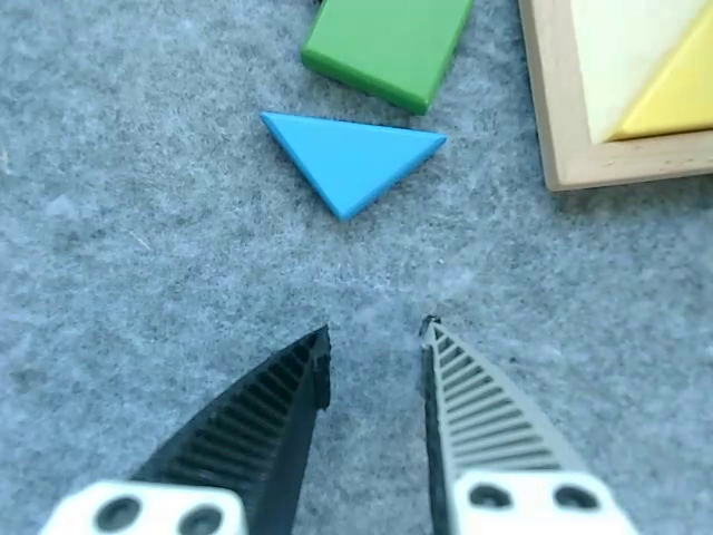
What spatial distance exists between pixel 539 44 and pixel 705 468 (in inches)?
4.43

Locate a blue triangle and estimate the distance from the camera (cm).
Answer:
(354, 155), 12.2 cm

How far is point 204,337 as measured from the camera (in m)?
0.126

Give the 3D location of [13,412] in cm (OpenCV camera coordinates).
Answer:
(-8.5, 3.6, 12.5)

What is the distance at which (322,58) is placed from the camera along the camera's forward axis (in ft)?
0.401

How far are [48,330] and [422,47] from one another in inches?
4.56

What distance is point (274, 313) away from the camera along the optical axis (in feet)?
0.416

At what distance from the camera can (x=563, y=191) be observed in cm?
12.9

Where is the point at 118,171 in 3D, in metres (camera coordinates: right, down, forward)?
(-0.061, -0.025, 0.129)

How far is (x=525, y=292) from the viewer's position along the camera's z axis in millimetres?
127

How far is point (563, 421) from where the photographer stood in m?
0.126

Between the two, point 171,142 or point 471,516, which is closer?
point 471,516

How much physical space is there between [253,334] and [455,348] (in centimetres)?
5.0

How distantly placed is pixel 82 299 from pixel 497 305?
0.104m

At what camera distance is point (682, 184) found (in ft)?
0.424

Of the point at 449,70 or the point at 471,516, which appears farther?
the point at 449,70

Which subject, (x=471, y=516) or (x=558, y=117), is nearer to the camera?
(x=471, y=516)

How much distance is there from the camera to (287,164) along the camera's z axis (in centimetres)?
12.9
